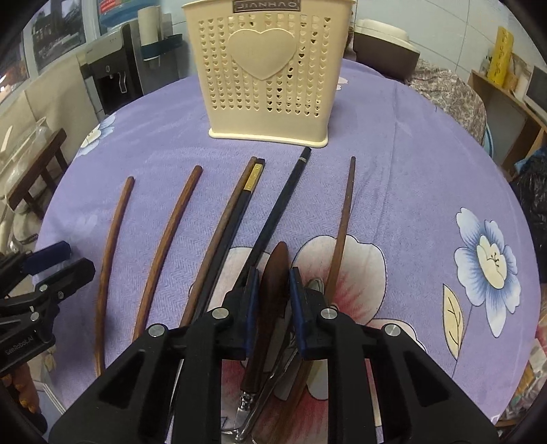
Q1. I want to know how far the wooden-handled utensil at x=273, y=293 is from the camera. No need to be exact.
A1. 11 centimeters

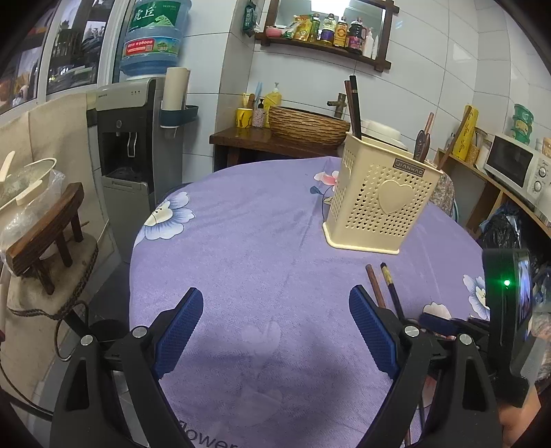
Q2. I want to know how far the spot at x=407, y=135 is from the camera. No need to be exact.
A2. 104 centimeters

